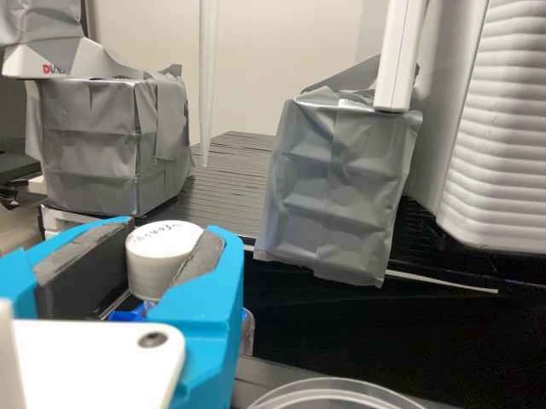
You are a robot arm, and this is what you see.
Q1. Give me the range from the camera to the spot at (103, 215). Reply in plain English.
A1. 12.8 inches from the camera.

Q2. Say the depth of the spot at (221, 85). Reply in plain English.
A2. It's roughly 32.2 inches from the lens.

Q3. what is distance of the spot at (18, 175) to the camera
Reply in plain English.
A3. Roughly 14.2 inches.

